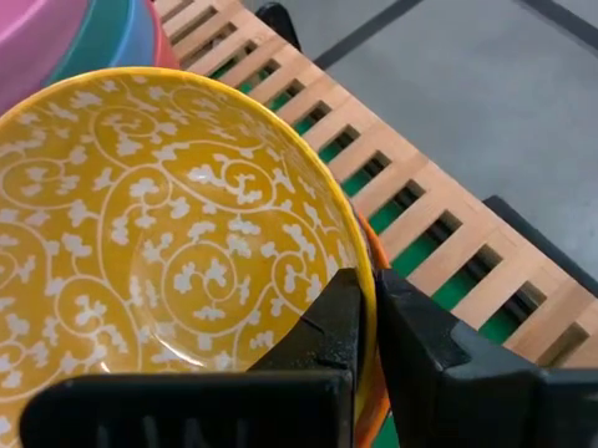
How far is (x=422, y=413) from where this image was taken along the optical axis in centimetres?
6.7

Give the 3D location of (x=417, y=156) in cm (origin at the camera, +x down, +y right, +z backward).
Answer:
(-4.0, 7.1, -23.7)

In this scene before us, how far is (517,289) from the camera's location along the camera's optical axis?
0.19 metres

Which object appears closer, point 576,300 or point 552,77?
point 576,300

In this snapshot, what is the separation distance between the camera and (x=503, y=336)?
0.627 ft

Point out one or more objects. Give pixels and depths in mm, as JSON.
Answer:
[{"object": "round patterned bowl", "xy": [153, 237], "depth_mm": 160}]

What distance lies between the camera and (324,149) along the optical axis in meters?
0.26

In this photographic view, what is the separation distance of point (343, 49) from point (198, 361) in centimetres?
153.1

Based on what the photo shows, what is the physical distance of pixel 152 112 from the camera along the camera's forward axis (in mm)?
131

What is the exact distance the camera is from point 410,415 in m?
0.07

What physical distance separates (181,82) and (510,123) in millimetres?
1338

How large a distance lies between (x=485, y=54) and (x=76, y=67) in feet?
4.82

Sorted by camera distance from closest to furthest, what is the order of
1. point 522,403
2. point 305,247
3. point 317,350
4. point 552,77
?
point 522,403 → point 317,350 → point 305,247 → point 552,77

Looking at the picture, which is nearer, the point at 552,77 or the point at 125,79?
the point at 125,79

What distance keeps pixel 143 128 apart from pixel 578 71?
1514 mm

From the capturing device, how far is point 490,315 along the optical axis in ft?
0.62

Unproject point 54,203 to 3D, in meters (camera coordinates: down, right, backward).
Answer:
(-0.007, -0.081, -0.144)

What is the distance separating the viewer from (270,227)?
149mm
